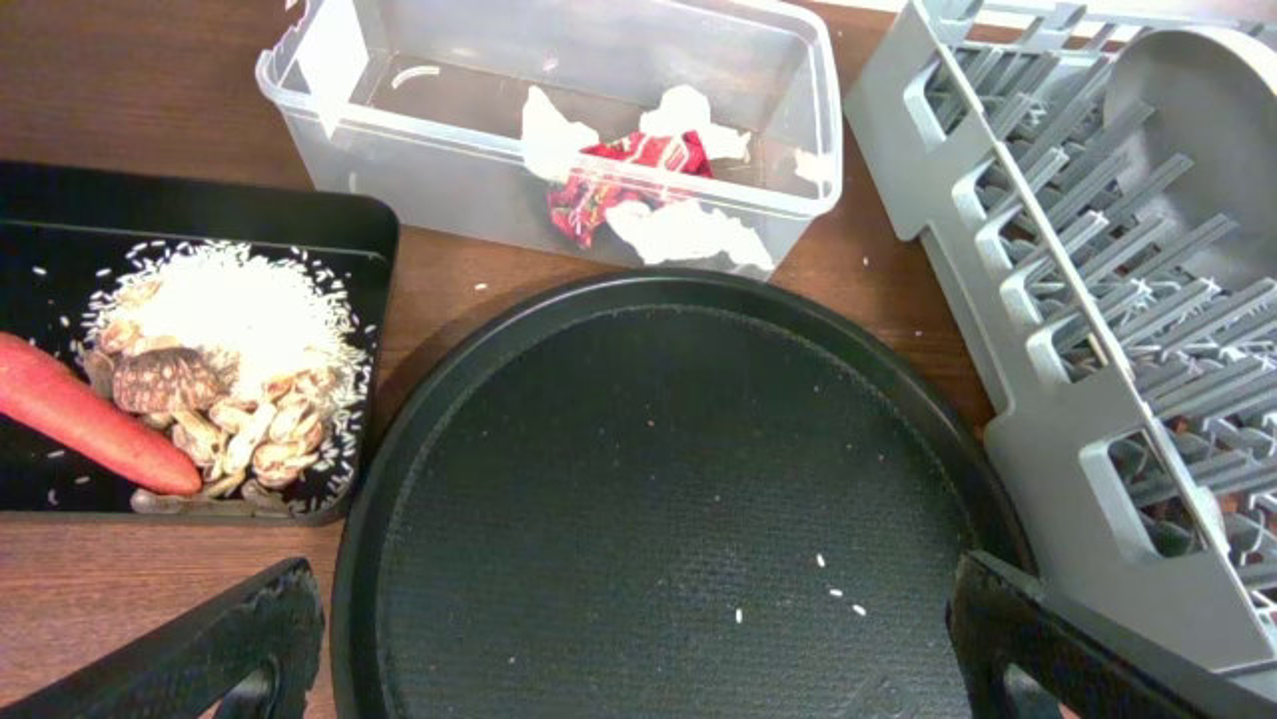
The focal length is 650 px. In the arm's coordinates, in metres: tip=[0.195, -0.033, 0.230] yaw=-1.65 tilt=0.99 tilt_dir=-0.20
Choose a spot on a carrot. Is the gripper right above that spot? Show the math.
Carrot: at (50, 400)
Going straight down, the gripper lands at: (542, 686)
Offset right in the picture ≈ -0.227 m
Offset up in the picture ≈ 0.107 m
Picture right, in the arm's axes = (cos(yaw), sin(yaw)) = (cos(-1.65), sin(-1.65)) = (-0.079, -0.997)
Picture up, in the arm's axes = (-sin(yaw), cos(yaw)) = (0.997, -0.079)
Move = offset right × picture right + offset up × picture up = -0.227 × (-0.079, -0.997) + 0.107 × (0.997, -0.079) = (0.125, 0.218) m
New position = tip + move = (0.195, -0.033) + (0.125, 0.218) = (0.320, 0.185) m
Distance to move = √(0.125² + 0.218²) = 0.251 m
Lined up (within 0.02 m)? 0.251 ≥ 0.02, so no
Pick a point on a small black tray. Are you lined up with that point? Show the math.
Small black tray: at (90, 220)
Going straight down, the gripper lands at: (542, 686)
Offset right in the picture ≈ -0.270 m
Offset up in the picture ≈ 0.226 m
Picture right, in the arm's axes = (cos(yaw), sin(yaw)) = (cos(-1.65), sin(-1.65)) = (-0.079, -0.997)
Picture up, in the arm's axes = (-sin(yaw), cos(yaw)) = (0.997, -0.079)
Move = offset right × picture right + offset up × picture up = -0.270 × (-0.079, -0.997) + 0.226 × (0.997, -0.079) = (0.247, 0.251) m
New position = tip + move = (0.195, -0.033) + (0.247, 0.251) = (0.442, 0.218) m
Distance to move = √(0.247² + 0.251²) = 0.352 m
Lined up (within 0.02 m)? 0.352 ≥ 0.02, so no
